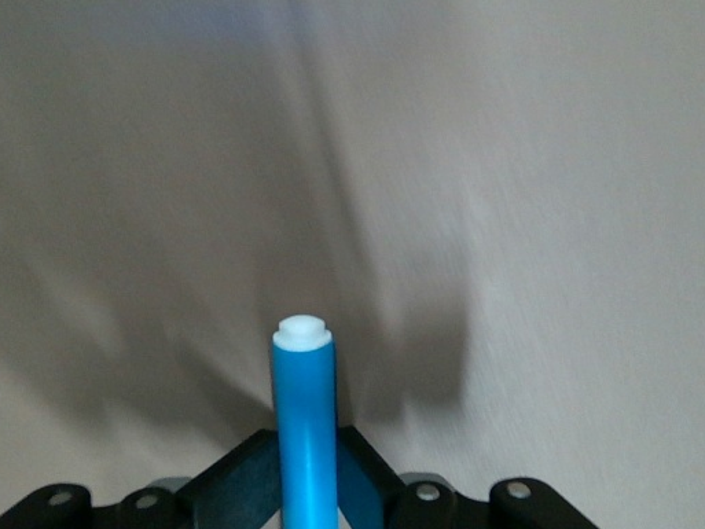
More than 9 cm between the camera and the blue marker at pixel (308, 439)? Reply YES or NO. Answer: YES
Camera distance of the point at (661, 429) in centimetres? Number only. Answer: 14.9
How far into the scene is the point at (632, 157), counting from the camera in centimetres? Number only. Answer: 12.9
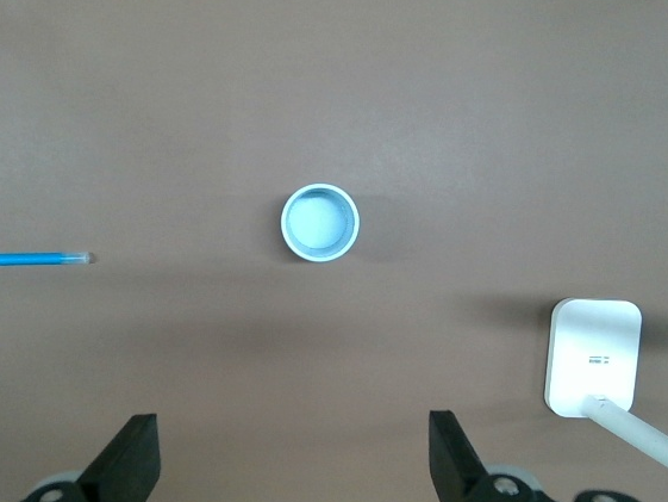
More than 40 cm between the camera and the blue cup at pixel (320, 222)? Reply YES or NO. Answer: YES
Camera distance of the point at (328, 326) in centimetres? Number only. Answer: 63.9
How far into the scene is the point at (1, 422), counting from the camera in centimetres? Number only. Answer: 64.0
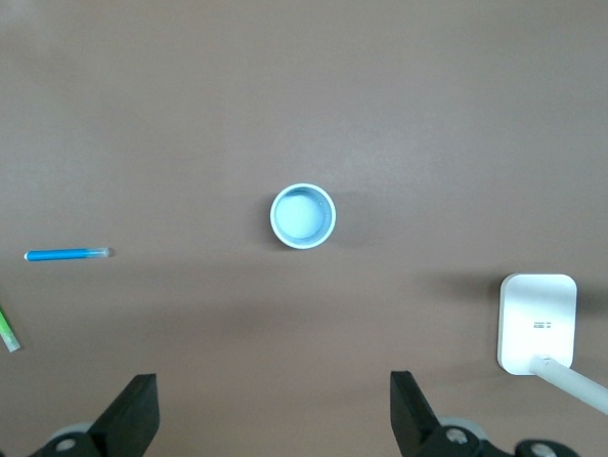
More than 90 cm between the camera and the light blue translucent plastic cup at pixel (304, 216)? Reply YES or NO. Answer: NO
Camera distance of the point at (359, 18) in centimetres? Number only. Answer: 62.0
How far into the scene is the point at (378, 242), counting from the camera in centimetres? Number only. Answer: 64.3
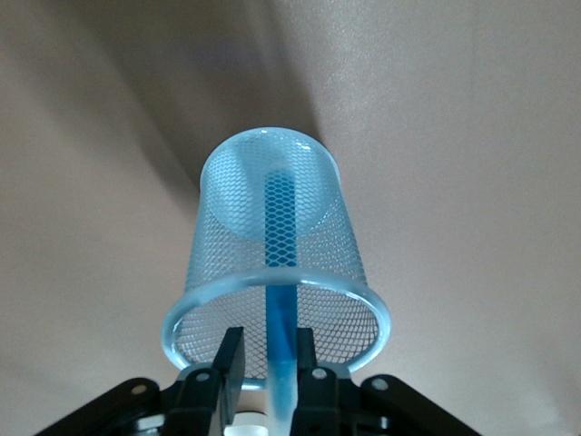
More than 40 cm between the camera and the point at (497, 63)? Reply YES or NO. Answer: NO
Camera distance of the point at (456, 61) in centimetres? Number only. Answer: 16.1
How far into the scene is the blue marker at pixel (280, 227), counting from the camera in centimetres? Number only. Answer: 13.2
